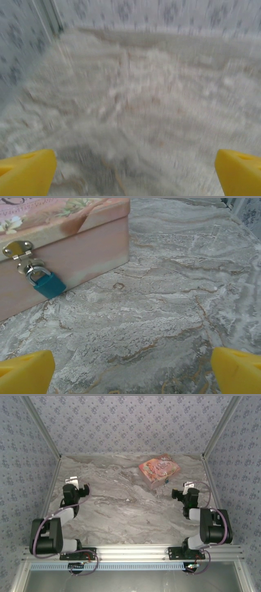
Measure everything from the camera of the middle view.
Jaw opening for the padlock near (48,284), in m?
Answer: 0.024m wide.
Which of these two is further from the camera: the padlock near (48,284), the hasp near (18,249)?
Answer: Farther: the padlock
